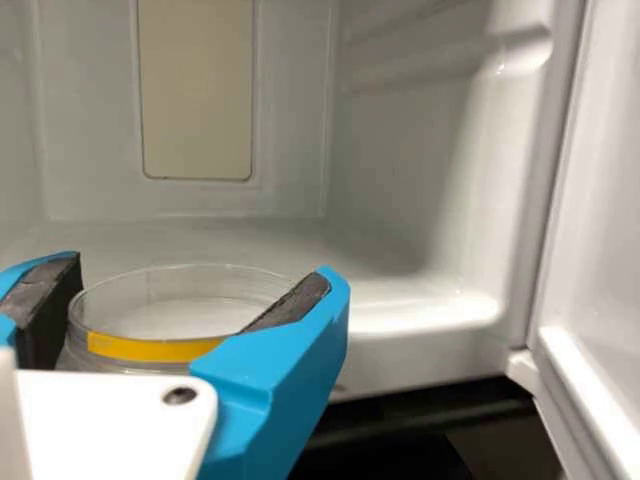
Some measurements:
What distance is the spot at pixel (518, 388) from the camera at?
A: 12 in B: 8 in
B: 8 in
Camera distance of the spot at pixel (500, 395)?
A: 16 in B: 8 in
B: 8 in
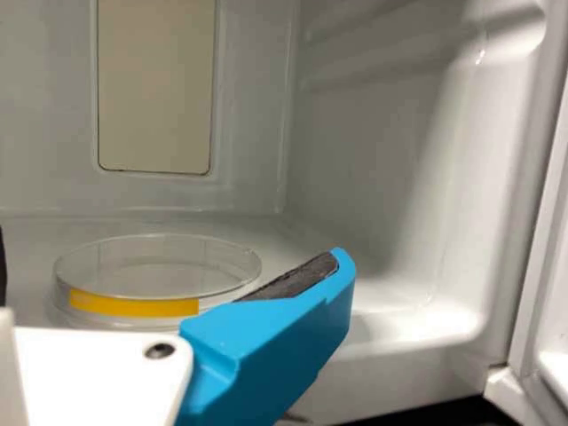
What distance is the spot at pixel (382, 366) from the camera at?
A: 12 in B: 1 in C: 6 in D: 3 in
C: 6 in
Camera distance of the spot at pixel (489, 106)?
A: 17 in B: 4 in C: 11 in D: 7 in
D: 7 in
